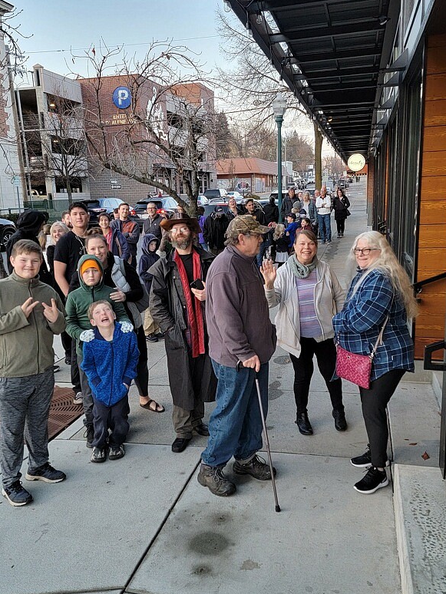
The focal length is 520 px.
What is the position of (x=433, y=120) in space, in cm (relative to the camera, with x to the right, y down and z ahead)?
(199, -167, 490)

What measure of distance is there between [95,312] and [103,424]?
91 centimetres

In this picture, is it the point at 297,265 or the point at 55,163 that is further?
the point at 55,163

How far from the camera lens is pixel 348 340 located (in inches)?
136

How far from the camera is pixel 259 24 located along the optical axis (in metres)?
4.75

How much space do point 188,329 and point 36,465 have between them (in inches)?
61.0

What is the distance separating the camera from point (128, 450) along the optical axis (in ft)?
14.0

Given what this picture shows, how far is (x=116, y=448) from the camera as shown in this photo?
4180 mm

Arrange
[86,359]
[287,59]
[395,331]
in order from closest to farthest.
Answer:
[395,331] < [86,359] < [287,59]

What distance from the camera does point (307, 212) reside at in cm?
1567

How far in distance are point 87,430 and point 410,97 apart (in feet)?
17.5

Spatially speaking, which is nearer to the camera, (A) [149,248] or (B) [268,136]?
(A) [149,248]

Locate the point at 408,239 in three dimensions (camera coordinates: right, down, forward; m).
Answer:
(2.26, -0.69, 6.31)

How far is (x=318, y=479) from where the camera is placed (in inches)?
145

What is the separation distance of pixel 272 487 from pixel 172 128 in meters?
6.16

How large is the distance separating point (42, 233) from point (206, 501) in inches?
168

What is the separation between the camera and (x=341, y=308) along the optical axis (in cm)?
441

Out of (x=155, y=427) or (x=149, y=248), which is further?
(x=149, y=248)

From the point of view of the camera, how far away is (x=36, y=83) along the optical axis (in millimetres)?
31871

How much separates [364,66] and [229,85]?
24.5 feet

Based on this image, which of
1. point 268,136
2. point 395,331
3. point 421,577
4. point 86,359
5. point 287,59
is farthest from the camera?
point 268,136

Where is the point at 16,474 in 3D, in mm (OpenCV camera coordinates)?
(-1447, 1247, 3600)

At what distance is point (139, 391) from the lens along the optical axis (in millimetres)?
5124
